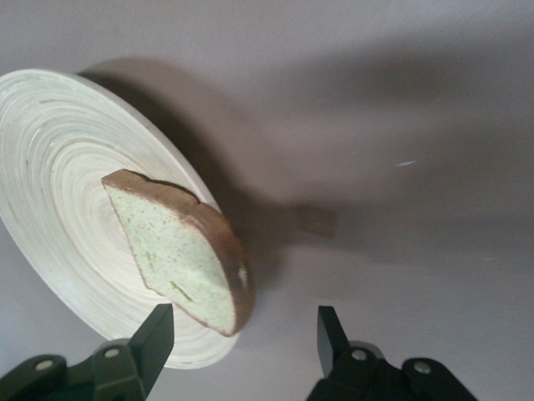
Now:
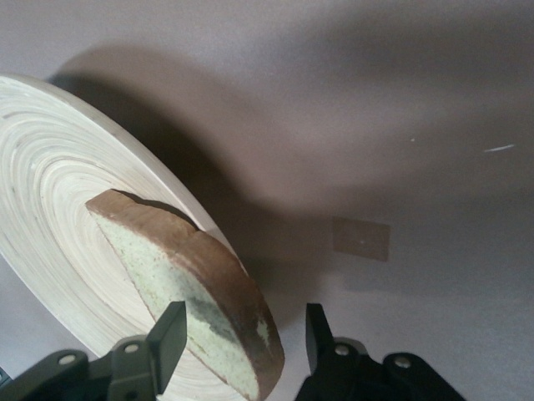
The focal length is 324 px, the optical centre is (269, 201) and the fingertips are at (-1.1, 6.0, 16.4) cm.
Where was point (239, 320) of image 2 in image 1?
[228, 265]
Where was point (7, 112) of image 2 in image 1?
[45, 98]
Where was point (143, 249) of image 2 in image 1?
[155, 214]
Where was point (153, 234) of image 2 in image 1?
[168, 202]
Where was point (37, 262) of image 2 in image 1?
[35, 230]
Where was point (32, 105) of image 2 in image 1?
[73, 97]
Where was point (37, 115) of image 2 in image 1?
[74, 104]
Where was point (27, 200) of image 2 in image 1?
[37, 173]
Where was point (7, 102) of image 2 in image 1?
[51, 92]
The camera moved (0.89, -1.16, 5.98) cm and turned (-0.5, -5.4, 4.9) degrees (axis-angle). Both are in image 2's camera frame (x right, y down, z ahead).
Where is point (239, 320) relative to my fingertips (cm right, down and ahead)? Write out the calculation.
In image 1: (228, 265)
Lens distortion: small
Without the rotation = (228, 265) rotated by (0.5, 5.4, -4.9) degrees = (264, 264)
Shift in y = 264 − 320 = -56 px
Pixels from centre = 264 − 201 = 63 px
Depth = (focal length × move down − pixels from centre × move ahead) / shift = (324 × (-1.16) − 63 × 5.98) / (-56) = (-375.84 − 376.74) / (-56) = -752.58 / (-56) = 13.4 cm
Right of the camera = (x − centre x) × depth / focal length = (239 − 269) × 13.4 / 324 = -1.2 cm
Down from the camera = (y − centre y) × depth / focal length = (320 − 201) × 13.4 / 324 = 4.9 cm
From the fingertips = (right, down, depth) − fingertips = (-1.2, 4.9, 13.4) − (-1.1, 6.0, 16.4) = (-0.1, -1.1, -3.0) cm
Between the fingers? maybe
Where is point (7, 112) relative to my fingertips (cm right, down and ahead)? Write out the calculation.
In image 1: (45, 98)
Lens distortion: small
Without the rotation = (45, 98) rotated by (0.5, 5.4, -4.9) degrees = (80, 118)
Shift in x = 80 − 7 = 73 px
Pixels from centre = 80 − 269 = -189 px
Depth = (focal length × move right − pixels from centre × move ahead) / shift = (324 × 0.89 − (-189) × 5.98) / 73 = (288.36 − (-1130.22)) / 73 = 1418.58 / 73 = 19.4 cm
Right of the camera ≈ -15.9 cm
Down from the camera ≈ -5.4 cm
From the fingertips = (right, down, depth) − fingertips = (-15.9, -5.4, 19.4) − (-1.1, 6.0, 16.4) = (-14.8, -11.4, 3.0) cm
Between the fingers? no
